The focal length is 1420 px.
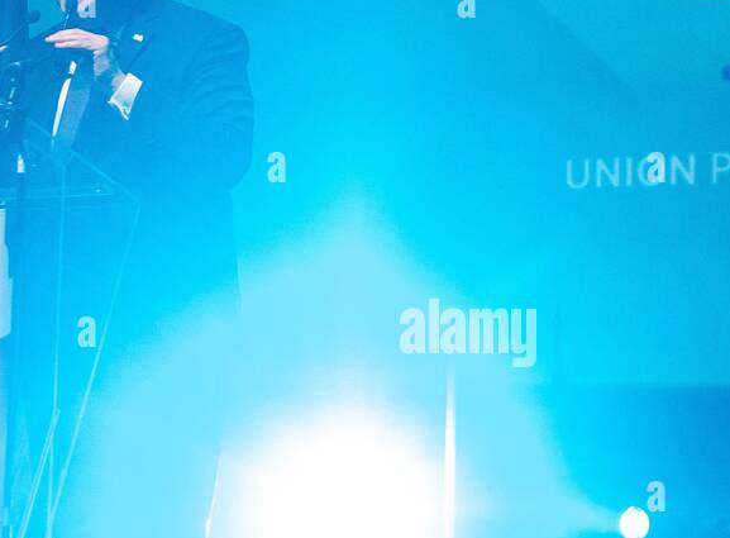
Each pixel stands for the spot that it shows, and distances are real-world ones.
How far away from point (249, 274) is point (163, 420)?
1.29ft

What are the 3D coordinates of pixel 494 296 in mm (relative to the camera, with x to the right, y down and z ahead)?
(290, 63, 3187)

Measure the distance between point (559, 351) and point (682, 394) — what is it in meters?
0.29

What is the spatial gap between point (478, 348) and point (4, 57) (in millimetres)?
1340

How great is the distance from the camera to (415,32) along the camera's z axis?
3.29 meters

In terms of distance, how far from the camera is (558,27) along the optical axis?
10.5 ft

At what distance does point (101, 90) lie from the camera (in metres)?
3.46

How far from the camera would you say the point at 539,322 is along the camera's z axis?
316 cm

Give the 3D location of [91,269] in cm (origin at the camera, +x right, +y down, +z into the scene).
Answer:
(-63, 0, 337)

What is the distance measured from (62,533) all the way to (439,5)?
58.2 inches

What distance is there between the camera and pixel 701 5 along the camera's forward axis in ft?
10.2

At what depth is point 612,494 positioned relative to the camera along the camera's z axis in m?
3.12

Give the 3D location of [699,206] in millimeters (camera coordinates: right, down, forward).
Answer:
(737, -138, 3115)

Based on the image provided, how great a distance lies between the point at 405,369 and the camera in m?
3.20

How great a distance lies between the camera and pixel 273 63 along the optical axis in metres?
3.35

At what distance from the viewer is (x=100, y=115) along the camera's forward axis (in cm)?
344

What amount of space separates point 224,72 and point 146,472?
94 cm

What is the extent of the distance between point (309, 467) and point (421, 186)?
2.25 ft
